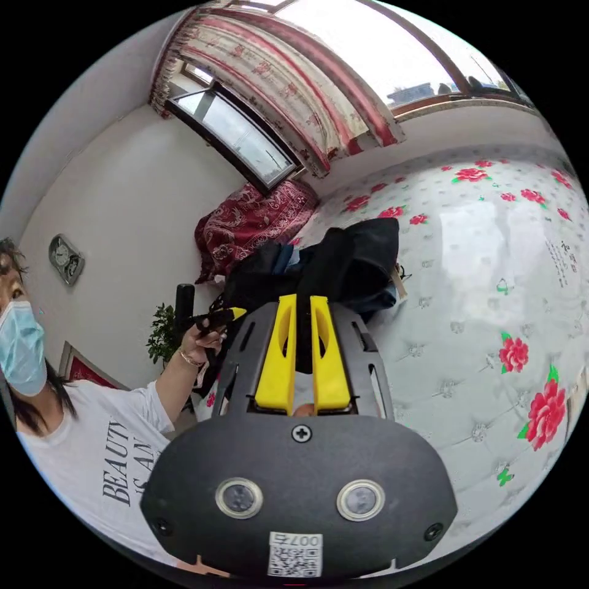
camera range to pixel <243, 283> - 0.73 m
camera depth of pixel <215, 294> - 1.60 m
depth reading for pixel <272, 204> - 1.38 m
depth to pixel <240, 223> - 1.28 m
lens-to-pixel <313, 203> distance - 1.54 m
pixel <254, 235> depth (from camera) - 1.28 m
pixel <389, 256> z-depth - 0.35 m
